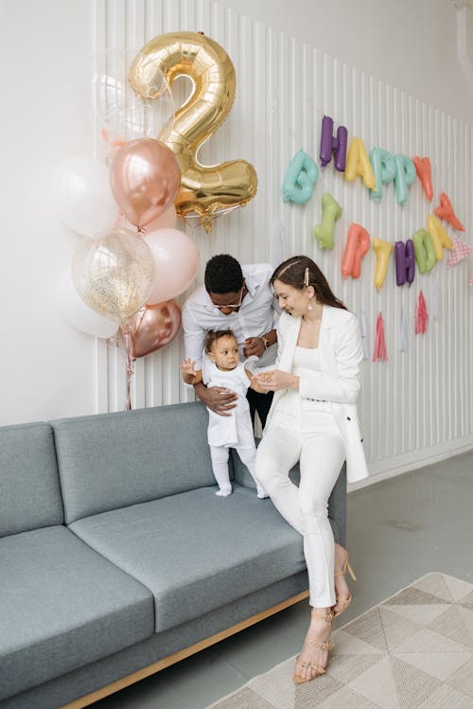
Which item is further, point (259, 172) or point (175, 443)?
point (259, 172)

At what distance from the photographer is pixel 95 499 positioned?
2.26 meters

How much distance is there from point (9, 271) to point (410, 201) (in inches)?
126

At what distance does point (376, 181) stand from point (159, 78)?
6.77 ft

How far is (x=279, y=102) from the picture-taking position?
350cm

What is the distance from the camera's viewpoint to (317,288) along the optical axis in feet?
8.30

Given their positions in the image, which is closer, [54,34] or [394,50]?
[54,34]

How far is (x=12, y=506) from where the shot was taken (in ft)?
6.82

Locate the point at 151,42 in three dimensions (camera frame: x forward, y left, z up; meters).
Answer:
(2.60, 0.38, 1.42)

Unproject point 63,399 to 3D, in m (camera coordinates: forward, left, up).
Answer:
(2.61, 0.79, -0.21)

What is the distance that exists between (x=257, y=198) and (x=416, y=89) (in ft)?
7.05

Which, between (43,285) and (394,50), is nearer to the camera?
(43,285)

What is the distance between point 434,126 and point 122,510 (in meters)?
4.07

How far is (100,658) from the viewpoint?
5.30ft

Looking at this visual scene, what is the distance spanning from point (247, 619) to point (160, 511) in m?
0.53

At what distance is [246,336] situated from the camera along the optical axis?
9.36 feet

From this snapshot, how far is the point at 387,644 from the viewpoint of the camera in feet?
6.90

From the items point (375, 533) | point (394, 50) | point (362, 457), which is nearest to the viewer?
point (362, 457)

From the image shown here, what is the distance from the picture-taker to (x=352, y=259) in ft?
12.8

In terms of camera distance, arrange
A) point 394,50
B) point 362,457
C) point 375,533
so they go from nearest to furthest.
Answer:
1. point 362,457
2. point 375,533
3. point 394,50

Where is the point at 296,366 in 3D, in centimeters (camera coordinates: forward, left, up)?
(258, -27, -6)

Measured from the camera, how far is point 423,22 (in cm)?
464

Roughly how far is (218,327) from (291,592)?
1222 mm
